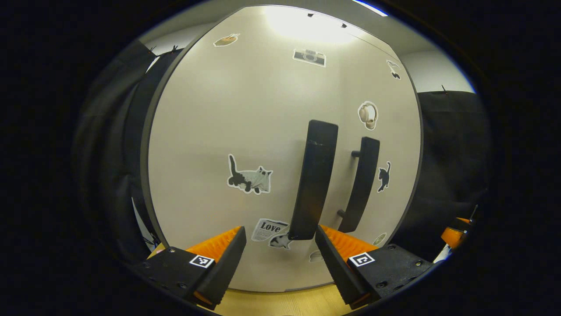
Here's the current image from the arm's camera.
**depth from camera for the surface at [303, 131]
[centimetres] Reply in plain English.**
From the viewpoint of this photo, the surface at [303, 131] is 15.1 centimetres away.

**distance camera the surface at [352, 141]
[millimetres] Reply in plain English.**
From the viewpoint of this photo, the surface at [352, 141] is 166 millimetres away.

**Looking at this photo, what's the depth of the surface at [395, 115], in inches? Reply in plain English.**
The distance from the camera to the surface at [395, 115] is 7.1 inches.

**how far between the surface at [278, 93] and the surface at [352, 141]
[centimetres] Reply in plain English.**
A string stretched from the surface at [278, 93] to the surface at [352, 141] would measure 11.6 centimetres.

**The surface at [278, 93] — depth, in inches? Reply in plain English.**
The range from the camera to the surface at [278, 93] is 5.5 inches.

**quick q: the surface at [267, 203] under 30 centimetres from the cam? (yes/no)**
Yes

